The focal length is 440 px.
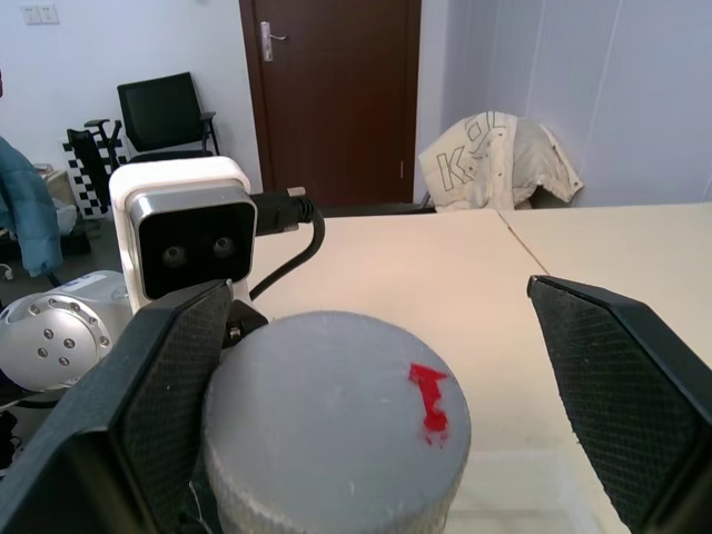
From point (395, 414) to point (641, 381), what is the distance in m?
0.038

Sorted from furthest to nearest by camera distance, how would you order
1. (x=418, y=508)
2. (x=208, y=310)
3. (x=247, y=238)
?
1. (x=247, y=238)
2. (x=208, y=310)
3. (x=418, y=508)

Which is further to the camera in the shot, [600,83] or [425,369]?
[600,83]

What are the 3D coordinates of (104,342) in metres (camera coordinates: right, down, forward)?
(-0.134, 0.042, 0.233)

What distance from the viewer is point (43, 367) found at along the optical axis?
0.233 m

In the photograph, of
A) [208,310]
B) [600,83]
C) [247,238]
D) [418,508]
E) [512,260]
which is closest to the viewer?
[418,508]

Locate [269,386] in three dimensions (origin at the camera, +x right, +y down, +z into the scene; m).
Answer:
(-0.014, 0.021, 0.076)

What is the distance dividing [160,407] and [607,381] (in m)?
0.071

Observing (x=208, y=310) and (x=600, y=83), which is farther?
(x=600, y=83)

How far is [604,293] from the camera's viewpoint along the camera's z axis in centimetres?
8.1

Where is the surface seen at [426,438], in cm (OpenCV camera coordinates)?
(1.2, 2.9, 7.2)

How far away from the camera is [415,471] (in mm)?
68

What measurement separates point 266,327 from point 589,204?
1.125 m

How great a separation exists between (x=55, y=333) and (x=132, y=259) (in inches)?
4.67

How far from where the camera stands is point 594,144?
1.011 meters

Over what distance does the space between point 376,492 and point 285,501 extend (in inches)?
0.53

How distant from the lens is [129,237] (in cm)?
14.8

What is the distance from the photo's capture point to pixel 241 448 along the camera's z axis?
0.233 ft

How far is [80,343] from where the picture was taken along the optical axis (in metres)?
0.230

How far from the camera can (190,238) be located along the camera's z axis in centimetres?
15.3

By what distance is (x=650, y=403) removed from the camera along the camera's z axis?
0.063 metres

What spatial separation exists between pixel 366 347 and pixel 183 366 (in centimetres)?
3.2

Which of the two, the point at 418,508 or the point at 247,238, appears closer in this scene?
the point at 418,508
